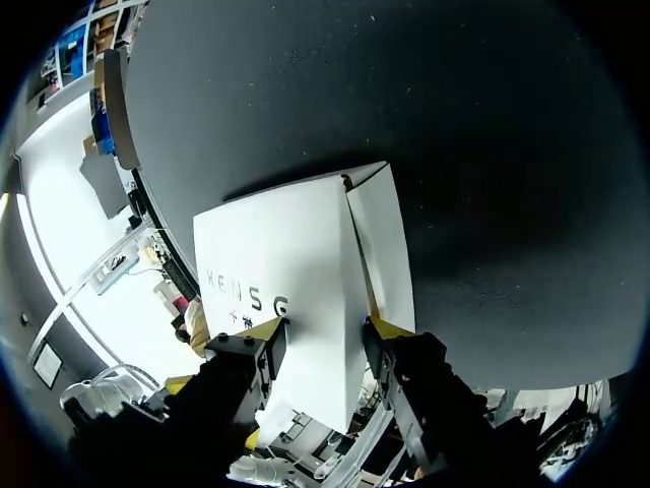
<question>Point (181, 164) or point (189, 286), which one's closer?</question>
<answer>point (181, 164)</answer>
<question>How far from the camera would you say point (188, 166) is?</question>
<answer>230 mm</answer>
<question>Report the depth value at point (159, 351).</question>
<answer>2326 mm</answer>
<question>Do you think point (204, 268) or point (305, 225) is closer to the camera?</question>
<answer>point (305, 225)</answer>
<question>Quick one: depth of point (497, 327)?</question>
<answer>108 mm</answer>
